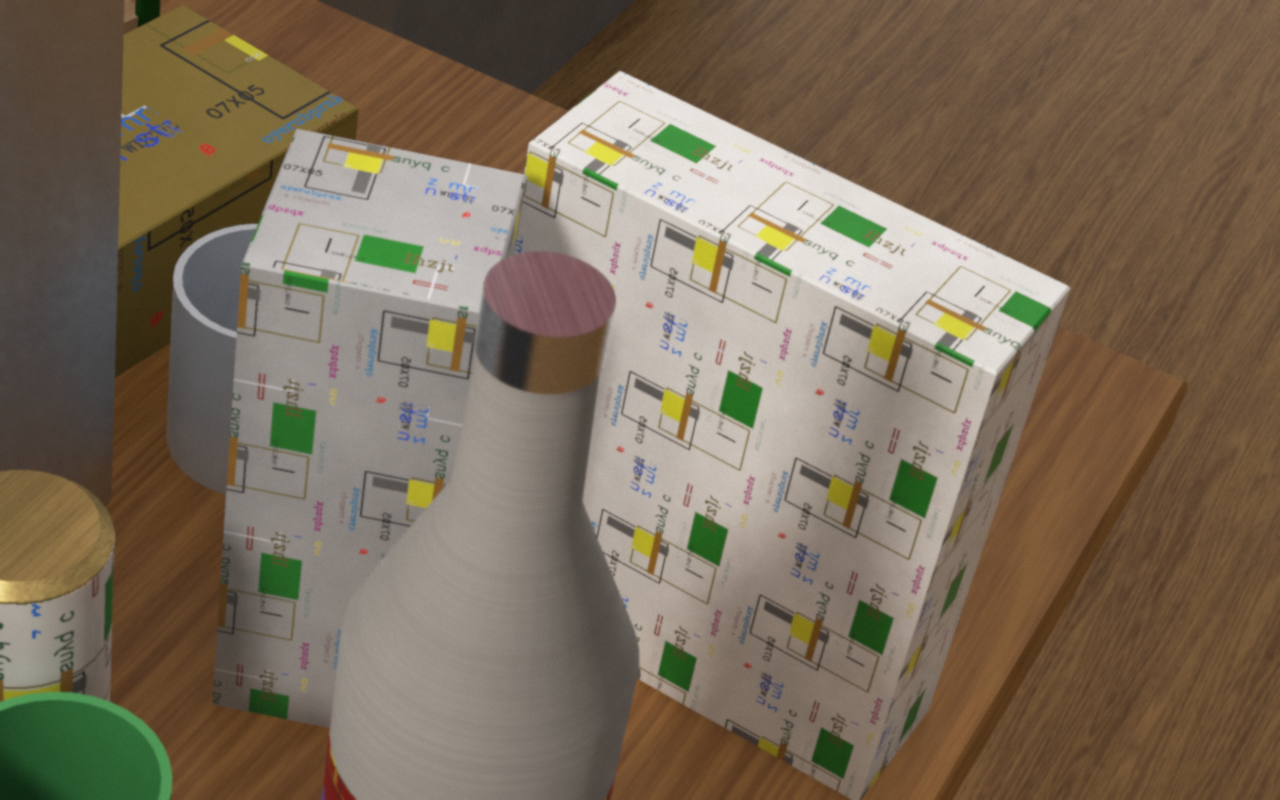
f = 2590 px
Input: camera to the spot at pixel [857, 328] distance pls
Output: about 77.1cm
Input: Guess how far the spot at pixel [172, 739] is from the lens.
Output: about 85.5cm
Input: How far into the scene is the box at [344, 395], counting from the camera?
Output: about 77.1cm
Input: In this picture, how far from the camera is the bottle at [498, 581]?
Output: about 61.2cm
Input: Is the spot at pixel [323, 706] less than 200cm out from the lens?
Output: yes
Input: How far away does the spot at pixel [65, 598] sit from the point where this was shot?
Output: about 72.2cm
